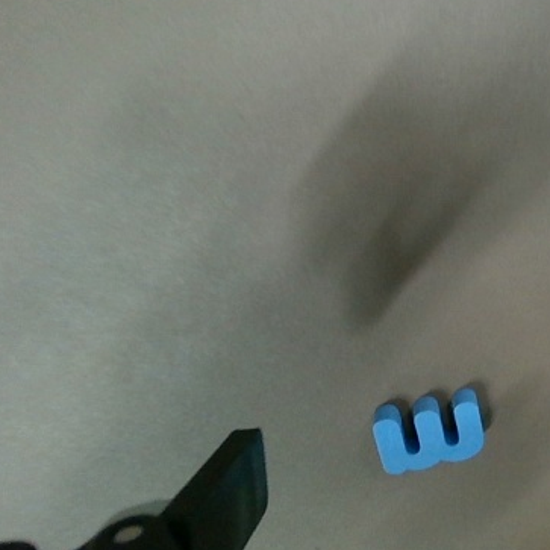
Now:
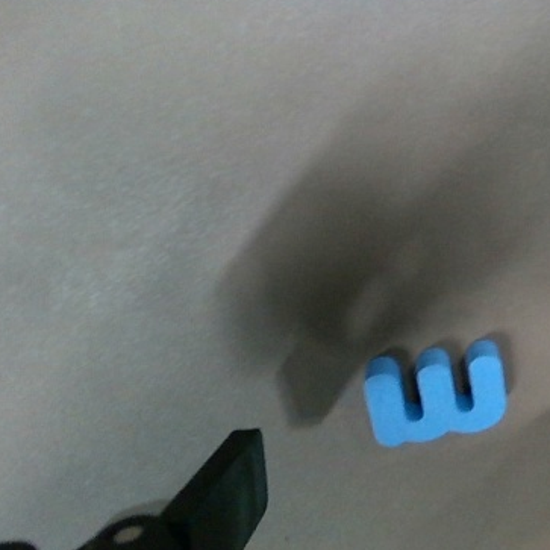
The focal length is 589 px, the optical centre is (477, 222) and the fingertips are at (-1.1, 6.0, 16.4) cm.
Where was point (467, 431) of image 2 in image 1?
[455, 459]
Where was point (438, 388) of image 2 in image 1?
[430, 428]
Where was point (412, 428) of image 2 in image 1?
[412, 459]
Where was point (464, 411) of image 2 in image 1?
[452, 445]
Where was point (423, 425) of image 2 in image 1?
[420, 456]
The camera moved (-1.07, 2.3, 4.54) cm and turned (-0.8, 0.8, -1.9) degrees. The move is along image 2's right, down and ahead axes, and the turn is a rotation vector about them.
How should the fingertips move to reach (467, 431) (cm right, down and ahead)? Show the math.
In image 1: (455, 459)
Lens distortion: small
With the camera's turn undone = (455, 459) rotated by (0.8, -0.8, 1.9) degrees = (439, 449)
Disparity in x = 439 - 467 = -28 px
Pixels from centre = 439 - 477 = -38 px
Depth = (focal length · move right - pixels from centre · move ahead) / disparity = (589 · (-1.07) - (-38) · 4.54) / (-28) = (-630.23 - (-172.52)) / (-28) = -457.71 / (-28) = 16.3 cm
Right of the camera = (x - centre x) · depth / focal length = (467 - 477) · 16.3 / 589 = -0.3 cm
Down from the camera = (y - centre y) · depth / focal length = (431 - 222) · 16.3 / 589 = 5.8 cm
Offset = (right, down, depth) - fingertips = (-0.3, 5.8, 16.3) - (-1.1, 6.0, 16.4) = (0.8, -0.2, -0.1) cm
Between the fingers? yes
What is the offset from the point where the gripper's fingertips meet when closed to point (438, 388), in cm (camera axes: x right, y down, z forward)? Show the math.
In image 1: (430, 428)
Lens distortion: small
With the camera's turn undone = (430, 428) rotated by (0.8, -0.8, 1.9) degrees = (415, 417)
Disparity in y = 417 - 388 = 29 px
Pixels from centre = 417 - 222 = 195 px
Depth = (focal length · move down - pixels from centre · move ahead) / disparity = (589 · 2.3 - 195 · 4.54) / 29 = (1354.7 - 885.3) / 29 = 469.4 / 29 = 16.2 cm
Right of the camera = (x - centre x) · depth / focal length = (438 - 477) · 16.2 / 589 = -1.1 cm
Down from the camera = (y - centre y) · depth / focal length = (388 - 222) · 16.2 / 589 = 4.6 cm
Offset = (right, down, depth) - fingertips = (-1.1, 4.6, 16.2) - (-1.1, 6.0, 16.4) = (0.0, -1.4, -0.2) cm
Between the fingers? maybe
